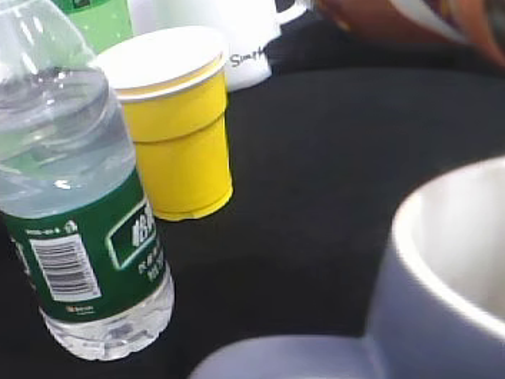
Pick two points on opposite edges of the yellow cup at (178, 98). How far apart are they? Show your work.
Actual size ≈ 10.5 cm
Endpoints: (155, 31), (217, 211)
Size in pixels = √((217 - 155)² + (211 - 31)²) = 190 px
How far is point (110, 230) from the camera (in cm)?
27.0
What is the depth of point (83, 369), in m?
0.299
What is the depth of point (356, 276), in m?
0.307
